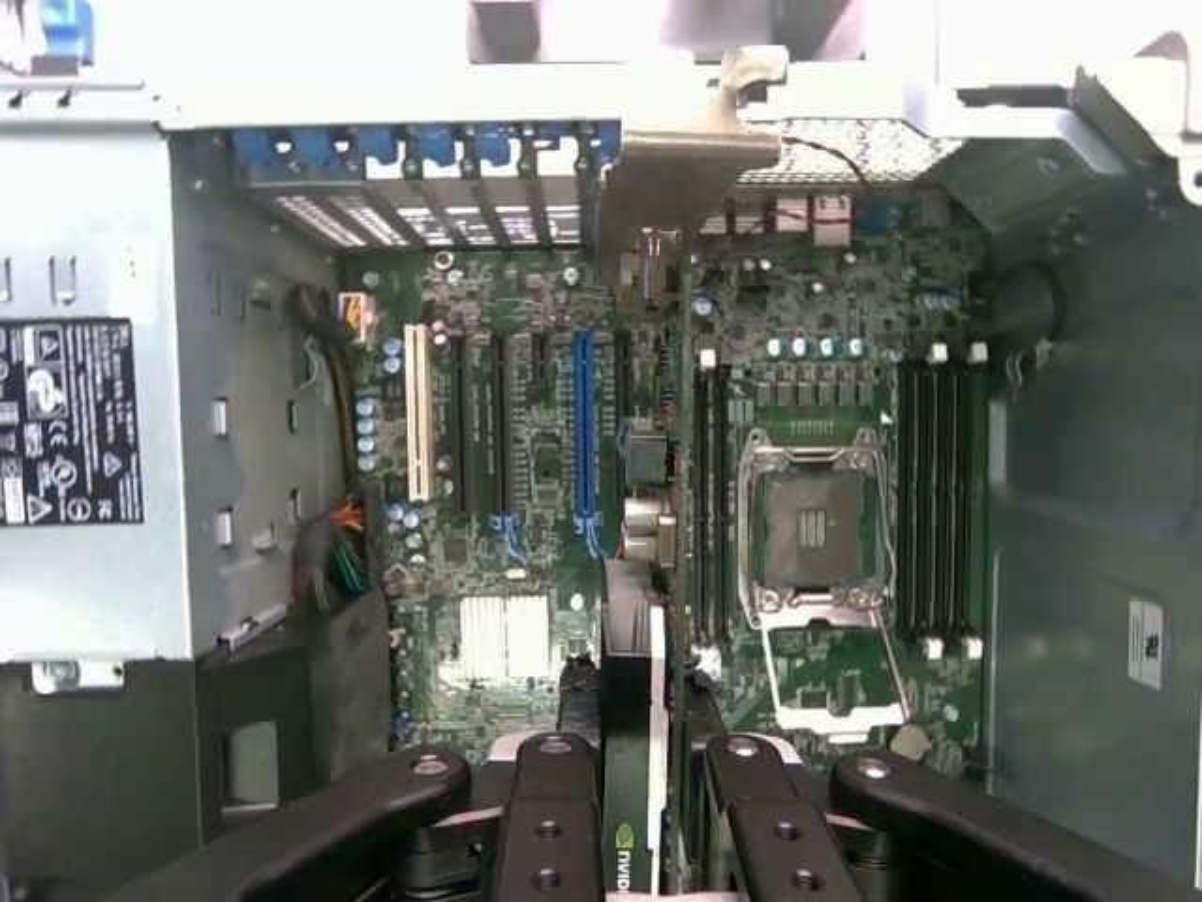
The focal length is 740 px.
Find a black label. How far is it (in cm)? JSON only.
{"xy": [70, 419], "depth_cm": 22.7}
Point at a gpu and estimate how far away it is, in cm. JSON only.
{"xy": [635, 739], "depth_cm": 12.7}
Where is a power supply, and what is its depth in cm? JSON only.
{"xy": [106, 589], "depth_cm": 23.0}
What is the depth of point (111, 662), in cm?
23.1
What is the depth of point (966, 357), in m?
0.37
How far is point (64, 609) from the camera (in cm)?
23.0
